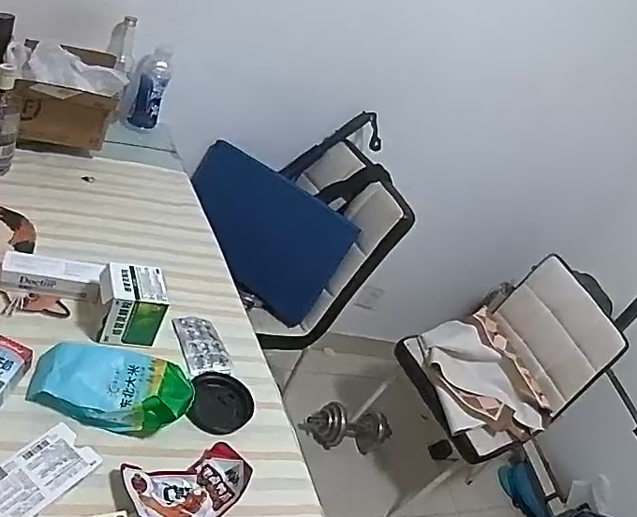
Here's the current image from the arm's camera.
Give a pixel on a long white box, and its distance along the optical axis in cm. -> (51, 276), 77 centimeters
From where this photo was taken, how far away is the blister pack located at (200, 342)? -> The photo places the blister pack located at (200, 342) at a depth of 83 centimeters.
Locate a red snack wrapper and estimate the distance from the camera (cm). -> (187, 492), 61 centimeters
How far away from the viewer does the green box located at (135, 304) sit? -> Looking through the camera, the green box located at (135, 304) is about 72 centimeters away.
